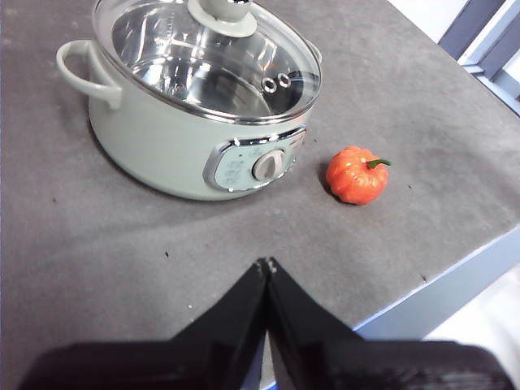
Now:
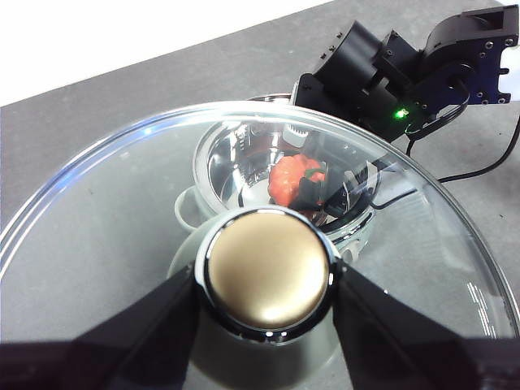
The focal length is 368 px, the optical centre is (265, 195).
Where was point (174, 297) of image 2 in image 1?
on the gripper
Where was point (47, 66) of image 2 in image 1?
out of view
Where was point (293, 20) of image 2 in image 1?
out of view
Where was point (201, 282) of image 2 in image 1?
moved
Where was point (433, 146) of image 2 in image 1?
[353, 114]
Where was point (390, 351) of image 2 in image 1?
on the gripper
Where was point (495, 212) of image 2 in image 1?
[402, 180]
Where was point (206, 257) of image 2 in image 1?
moved
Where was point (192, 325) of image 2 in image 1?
on the gripper
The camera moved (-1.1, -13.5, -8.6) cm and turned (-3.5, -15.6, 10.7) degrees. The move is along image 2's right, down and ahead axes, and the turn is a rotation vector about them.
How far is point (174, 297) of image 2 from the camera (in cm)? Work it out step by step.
Match in image 1: it moves with the camera, so can't triangulate
Depth by eye ≈ 9.9 cm
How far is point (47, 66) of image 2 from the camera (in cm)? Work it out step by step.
Match in image 1: out of view, so can't triangulate
Depth by eye ≈ 70.3 cm
